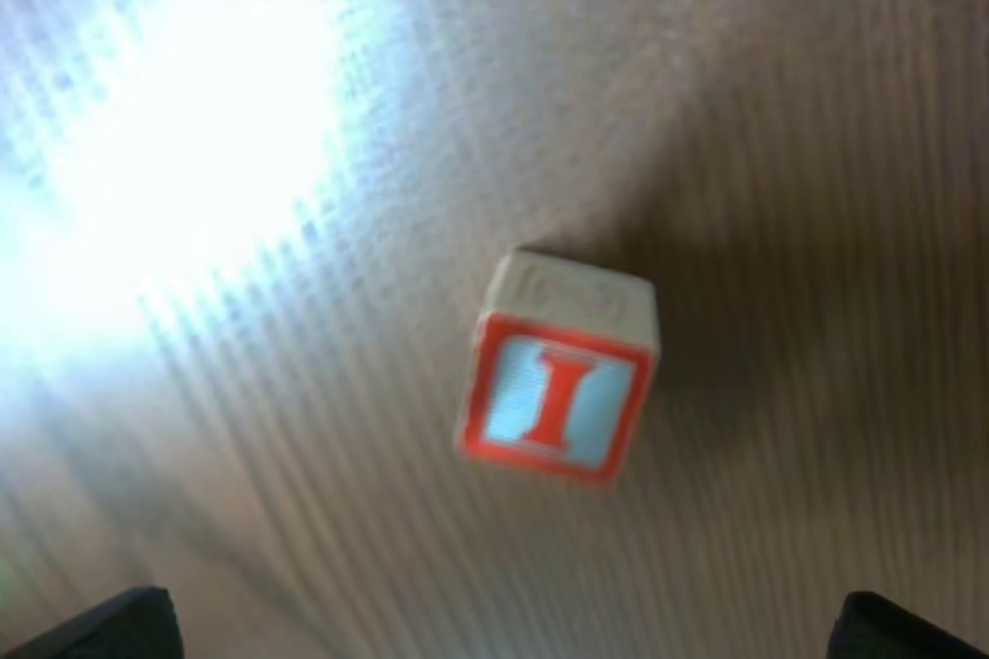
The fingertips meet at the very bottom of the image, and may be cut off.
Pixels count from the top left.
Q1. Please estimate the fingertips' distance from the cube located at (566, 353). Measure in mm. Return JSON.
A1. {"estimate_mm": 46}

